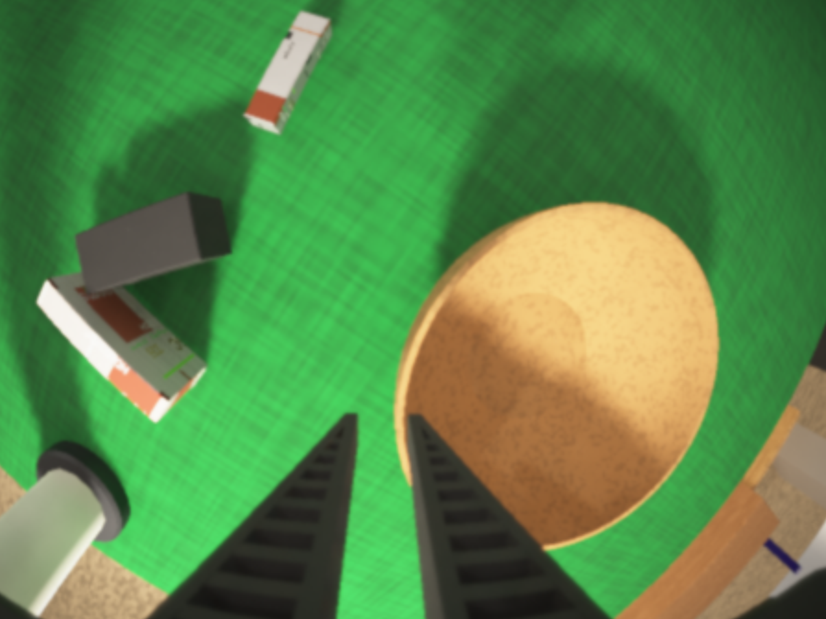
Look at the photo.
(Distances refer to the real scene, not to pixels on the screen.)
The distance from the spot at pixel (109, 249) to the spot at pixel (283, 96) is 11.5 centimetres.
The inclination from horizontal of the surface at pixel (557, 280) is 32 deg.
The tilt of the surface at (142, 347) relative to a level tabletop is 90 deg.
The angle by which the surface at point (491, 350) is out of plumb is 90 deg.
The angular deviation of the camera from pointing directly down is 13 deg.
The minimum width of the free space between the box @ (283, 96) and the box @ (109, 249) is 4.5 centimetres.
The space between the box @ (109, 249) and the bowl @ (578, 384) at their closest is 9.9 centimetres.
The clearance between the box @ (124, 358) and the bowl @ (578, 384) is 10.8 centimetres.
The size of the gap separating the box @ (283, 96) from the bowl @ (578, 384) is 11.4 centimetres.
